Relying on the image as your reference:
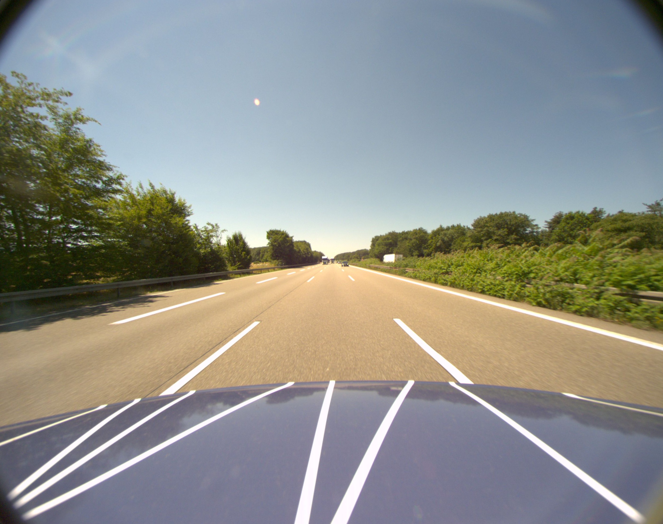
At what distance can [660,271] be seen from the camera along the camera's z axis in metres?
4.97

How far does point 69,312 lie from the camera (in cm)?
875

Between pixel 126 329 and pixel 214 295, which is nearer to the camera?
pixel 126 329

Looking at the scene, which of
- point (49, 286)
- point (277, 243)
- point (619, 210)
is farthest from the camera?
point (619, 210)

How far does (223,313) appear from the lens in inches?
309

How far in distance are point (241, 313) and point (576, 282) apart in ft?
33.5

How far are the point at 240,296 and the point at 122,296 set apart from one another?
709 centimetres

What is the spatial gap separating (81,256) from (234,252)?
853 inches

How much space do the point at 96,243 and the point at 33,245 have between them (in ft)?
15.9

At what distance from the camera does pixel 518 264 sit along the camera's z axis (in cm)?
830

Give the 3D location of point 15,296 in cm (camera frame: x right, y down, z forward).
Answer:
(-1262, 125, 927)

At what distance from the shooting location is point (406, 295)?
1031 cm

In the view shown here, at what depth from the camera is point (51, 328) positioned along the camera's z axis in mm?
6452

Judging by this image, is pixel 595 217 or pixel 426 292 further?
pixel 595 217

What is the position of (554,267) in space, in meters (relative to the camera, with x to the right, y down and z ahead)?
(7.36, 0.09, 7.74)

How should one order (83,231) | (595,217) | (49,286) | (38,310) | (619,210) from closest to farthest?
(38,310) → (49,286) → (83,231) → (619,210) → (595,217)

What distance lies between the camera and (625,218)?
5240cm

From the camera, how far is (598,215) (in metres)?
65.5

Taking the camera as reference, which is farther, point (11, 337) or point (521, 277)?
point (521, 277)

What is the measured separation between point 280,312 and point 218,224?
72.2 feet

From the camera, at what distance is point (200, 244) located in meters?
22.5

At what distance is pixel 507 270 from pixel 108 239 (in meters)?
20.9

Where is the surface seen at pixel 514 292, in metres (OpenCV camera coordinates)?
(6.37, 0.98, 8.18)
